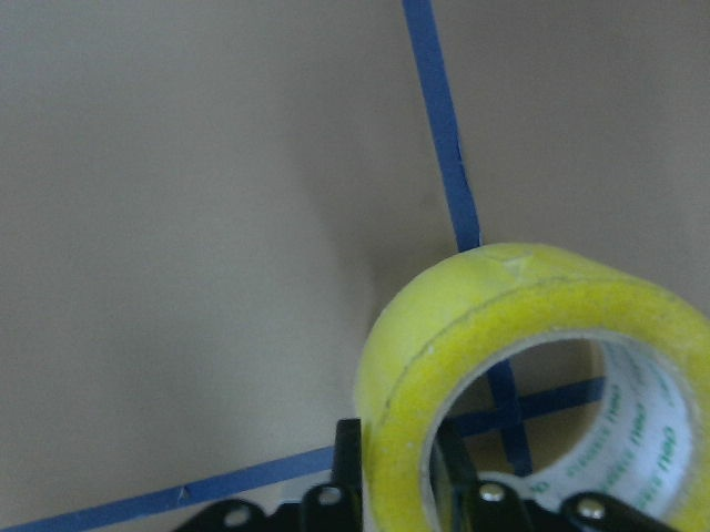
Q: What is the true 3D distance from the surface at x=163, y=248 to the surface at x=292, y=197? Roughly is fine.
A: I'd say 6 cm.
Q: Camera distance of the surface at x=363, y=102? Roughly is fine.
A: It's about 19 cm away.
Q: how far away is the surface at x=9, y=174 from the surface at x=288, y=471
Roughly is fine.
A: Roughly 16 cm.
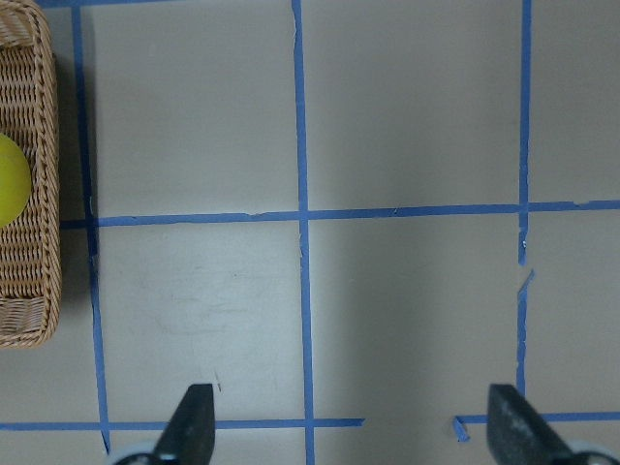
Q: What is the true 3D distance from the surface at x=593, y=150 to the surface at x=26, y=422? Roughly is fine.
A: I'd say 72 cm.
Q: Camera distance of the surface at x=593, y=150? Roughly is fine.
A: It's about 48 cm away.
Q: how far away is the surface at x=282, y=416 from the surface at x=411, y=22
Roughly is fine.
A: Roughly 46 cm.
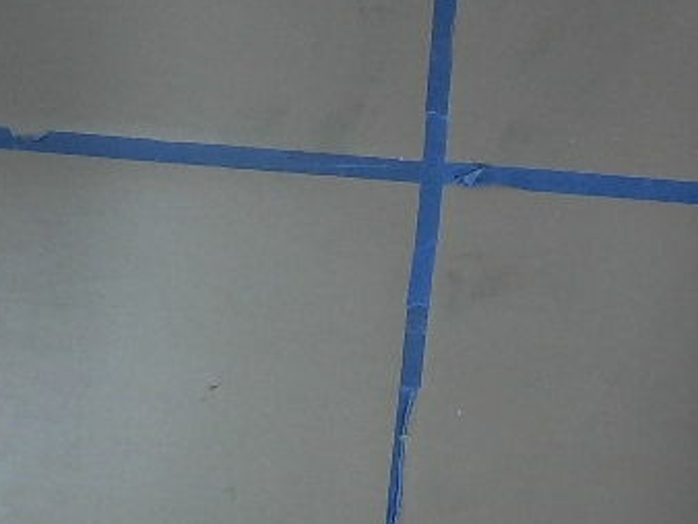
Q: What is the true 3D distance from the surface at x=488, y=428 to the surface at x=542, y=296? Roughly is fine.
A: I'd say 7 cm.
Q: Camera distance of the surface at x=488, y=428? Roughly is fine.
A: It's about 46 cm away.
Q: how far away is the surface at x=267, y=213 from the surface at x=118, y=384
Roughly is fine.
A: Roughly 11 cm.
